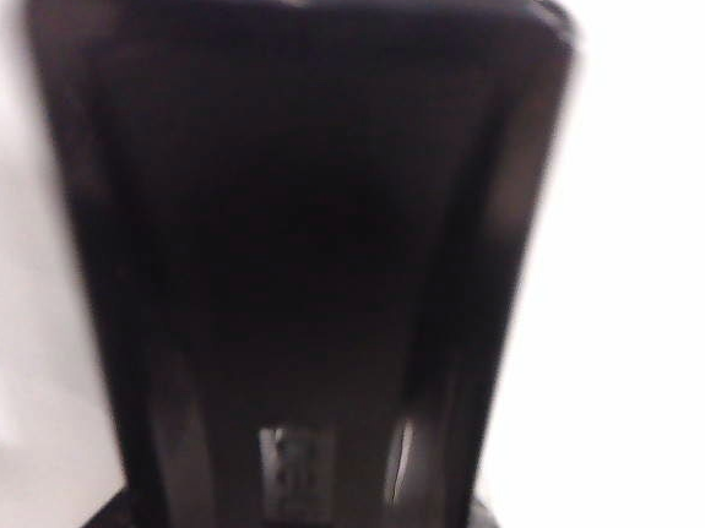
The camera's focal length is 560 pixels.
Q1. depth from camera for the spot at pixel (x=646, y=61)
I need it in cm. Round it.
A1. 10 centimetres from the camera.

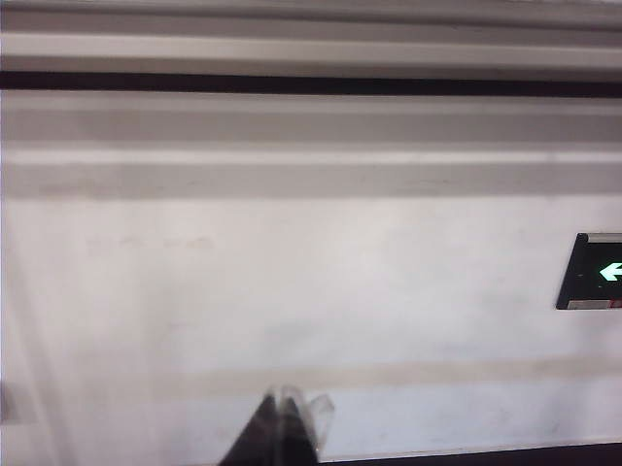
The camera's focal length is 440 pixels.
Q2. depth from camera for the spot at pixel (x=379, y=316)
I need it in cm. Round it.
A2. 50 centimetres from the camera.

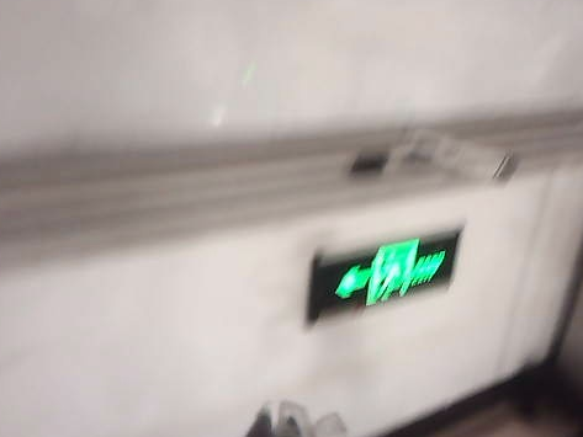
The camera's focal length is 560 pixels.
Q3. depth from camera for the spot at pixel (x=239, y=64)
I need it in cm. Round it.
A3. 47 centimetres from the camera.

